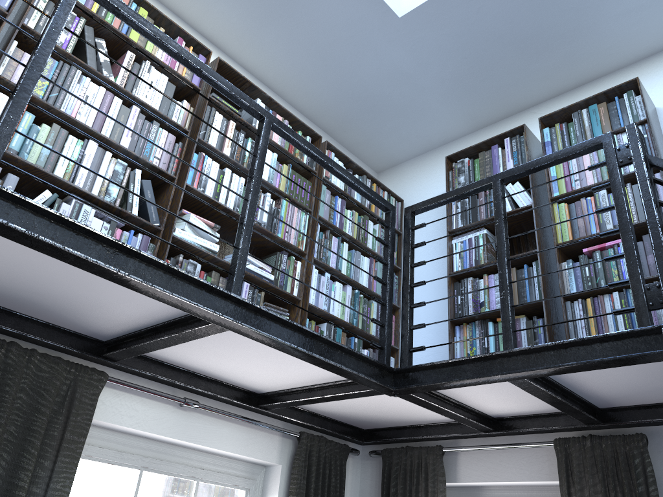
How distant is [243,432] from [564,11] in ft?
9.40

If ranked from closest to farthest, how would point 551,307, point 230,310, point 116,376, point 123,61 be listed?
point 230,310, point 116,376, point 123,61, point 551,307

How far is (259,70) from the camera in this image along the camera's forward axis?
3.79m

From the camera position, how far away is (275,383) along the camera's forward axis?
2.79 metres

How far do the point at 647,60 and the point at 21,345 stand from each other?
11.9ft

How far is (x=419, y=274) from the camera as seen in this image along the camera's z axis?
3.88 meters

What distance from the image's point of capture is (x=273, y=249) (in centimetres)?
326

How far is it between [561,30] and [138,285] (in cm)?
280

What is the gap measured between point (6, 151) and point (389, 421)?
238 centimetres

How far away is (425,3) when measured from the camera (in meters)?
3.23

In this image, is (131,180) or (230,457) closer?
(131,180)

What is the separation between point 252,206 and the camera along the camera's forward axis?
7.01 feet

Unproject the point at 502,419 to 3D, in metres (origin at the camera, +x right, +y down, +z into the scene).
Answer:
(0.89, 1.01, 2.99)

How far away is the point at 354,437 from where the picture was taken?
344 cm

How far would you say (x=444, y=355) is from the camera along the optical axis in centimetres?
347

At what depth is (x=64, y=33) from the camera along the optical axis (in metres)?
2.52

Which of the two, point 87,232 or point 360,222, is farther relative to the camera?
point 360,222

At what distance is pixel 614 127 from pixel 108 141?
2555 mm

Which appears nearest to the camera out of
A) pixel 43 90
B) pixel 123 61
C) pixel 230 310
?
pixel 230 310

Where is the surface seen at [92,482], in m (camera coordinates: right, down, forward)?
(-1.03, 1.10, 2.46)

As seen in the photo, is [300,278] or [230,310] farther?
[300,278]

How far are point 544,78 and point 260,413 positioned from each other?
265 centimetres

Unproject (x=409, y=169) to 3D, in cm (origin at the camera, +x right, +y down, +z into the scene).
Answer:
(60, -43, 441)
